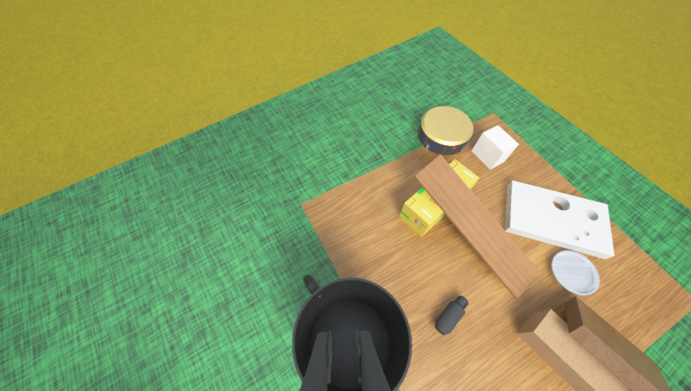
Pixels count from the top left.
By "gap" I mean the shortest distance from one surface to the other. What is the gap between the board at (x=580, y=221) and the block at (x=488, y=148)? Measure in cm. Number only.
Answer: 3.5
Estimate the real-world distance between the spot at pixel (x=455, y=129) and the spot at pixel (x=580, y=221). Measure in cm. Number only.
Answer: 21.9
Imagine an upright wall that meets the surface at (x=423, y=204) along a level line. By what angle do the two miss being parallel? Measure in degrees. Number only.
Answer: 90
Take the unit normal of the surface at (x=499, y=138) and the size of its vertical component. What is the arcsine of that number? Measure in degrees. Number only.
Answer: 90
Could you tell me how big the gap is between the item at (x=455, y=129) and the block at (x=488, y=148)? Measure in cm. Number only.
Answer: 1.2
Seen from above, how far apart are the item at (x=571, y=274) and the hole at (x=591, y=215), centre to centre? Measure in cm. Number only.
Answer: 9.3
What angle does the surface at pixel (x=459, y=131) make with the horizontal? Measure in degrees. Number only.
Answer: 0
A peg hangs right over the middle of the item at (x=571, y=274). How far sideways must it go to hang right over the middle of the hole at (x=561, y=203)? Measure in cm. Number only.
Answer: 9.9
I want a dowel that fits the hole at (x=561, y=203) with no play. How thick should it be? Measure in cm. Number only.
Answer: 2.4
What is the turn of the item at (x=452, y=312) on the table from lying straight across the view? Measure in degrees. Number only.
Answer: 45
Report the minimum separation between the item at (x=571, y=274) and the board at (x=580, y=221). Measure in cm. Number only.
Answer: 0.6
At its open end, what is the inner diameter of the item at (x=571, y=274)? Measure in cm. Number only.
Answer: 5.4
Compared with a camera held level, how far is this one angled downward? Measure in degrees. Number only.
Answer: 61
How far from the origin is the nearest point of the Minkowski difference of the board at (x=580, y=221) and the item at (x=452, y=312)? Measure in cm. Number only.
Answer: 12.5
